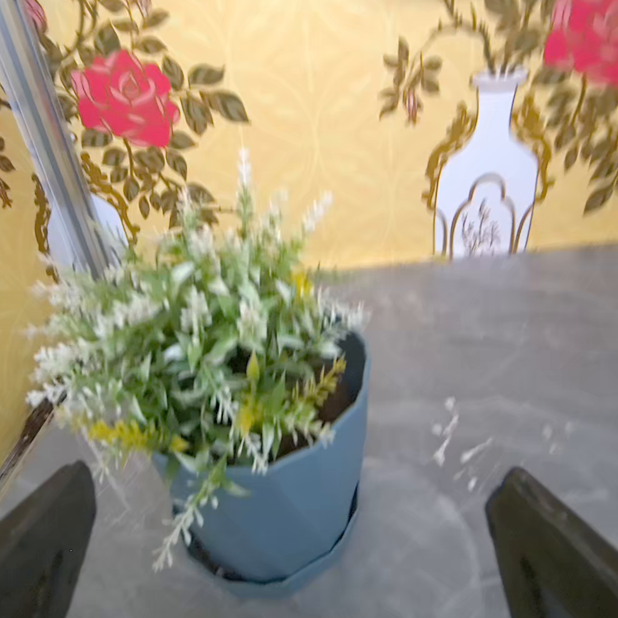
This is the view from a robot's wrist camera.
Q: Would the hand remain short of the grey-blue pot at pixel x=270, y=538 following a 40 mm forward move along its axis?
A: yes
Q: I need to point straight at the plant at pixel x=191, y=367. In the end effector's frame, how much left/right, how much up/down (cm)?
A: left 4.2 cm; down 4.0 cm
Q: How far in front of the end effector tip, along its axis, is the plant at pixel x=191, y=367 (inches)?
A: 3.3 in
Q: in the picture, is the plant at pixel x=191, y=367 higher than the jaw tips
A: yes
